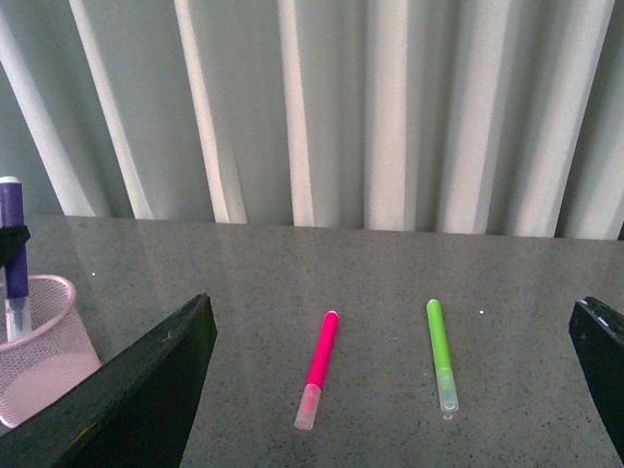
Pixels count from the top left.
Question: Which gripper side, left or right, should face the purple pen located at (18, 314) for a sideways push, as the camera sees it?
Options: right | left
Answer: left

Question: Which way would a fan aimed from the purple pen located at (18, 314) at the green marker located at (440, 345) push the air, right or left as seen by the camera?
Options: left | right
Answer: right

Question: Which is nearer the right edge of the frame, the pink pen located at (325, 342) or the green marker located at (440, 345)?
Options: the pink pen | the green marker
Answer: the green marker

